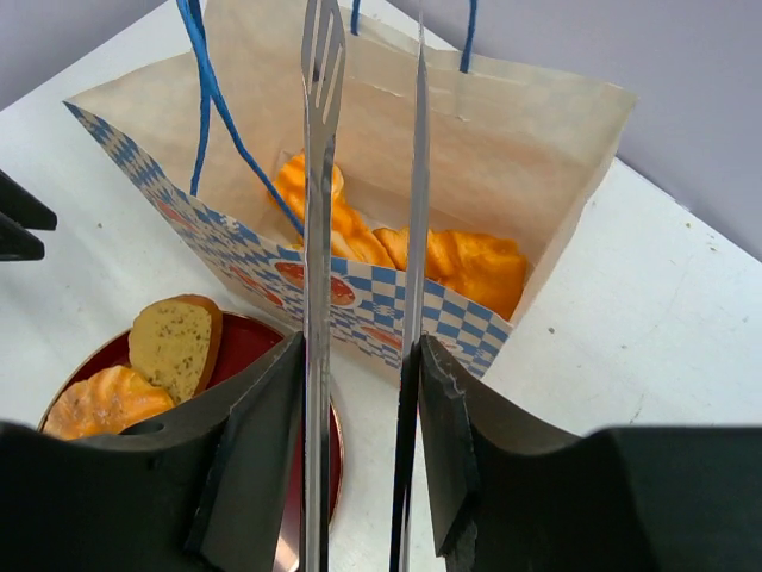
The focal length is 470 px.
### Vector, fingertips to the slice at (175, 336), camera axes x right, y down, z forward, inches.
(-7.7, 1.0, 12.0)

